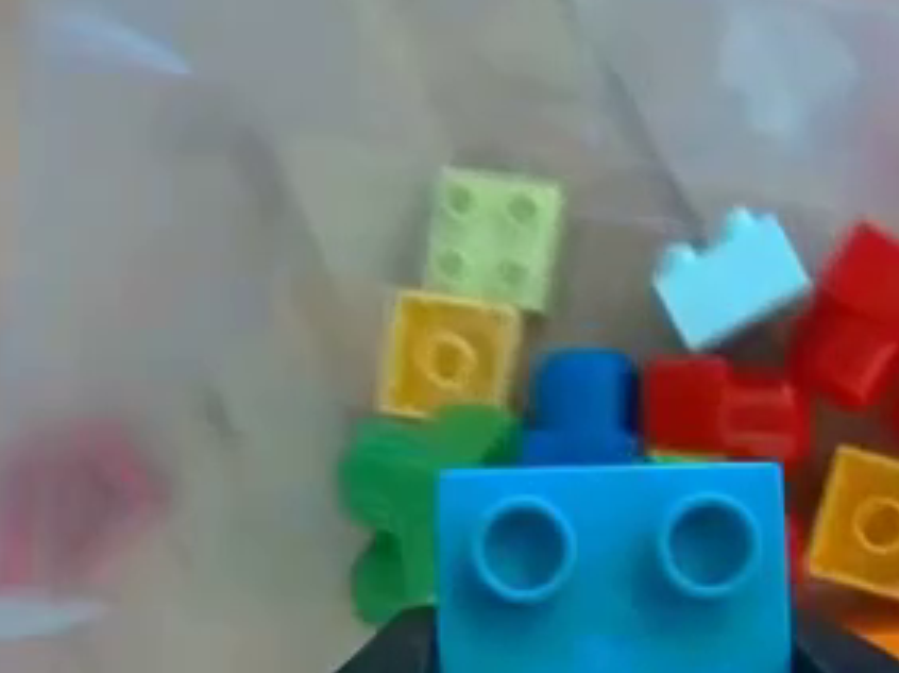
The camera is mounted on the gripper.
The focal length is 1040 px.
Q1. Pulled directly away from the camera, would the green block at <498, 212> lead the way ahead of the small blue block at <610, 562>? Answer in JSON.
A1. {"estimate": "yes"}

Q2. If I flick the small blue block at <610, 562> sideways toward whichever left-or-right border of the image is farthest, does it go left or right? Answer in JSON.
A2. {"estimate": "left"}

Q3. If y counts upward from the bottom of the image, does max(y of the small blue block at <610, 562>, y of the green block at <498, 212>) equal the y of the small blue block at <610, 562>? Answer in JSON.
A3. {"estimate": "no"}

